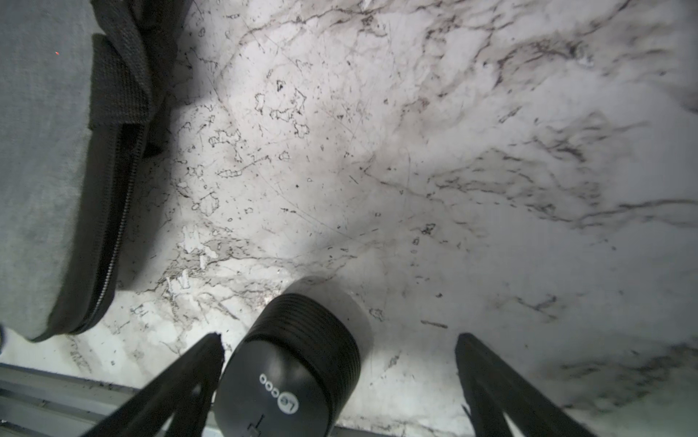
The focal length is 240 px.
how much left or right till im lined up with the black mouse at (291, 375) Best guess: 0.9 inches left.
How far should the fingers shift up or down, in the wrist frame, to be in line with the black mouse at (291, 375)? Move 0.7 inches down.
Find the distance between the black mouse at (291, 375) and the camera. I'd say 4.2 inches.
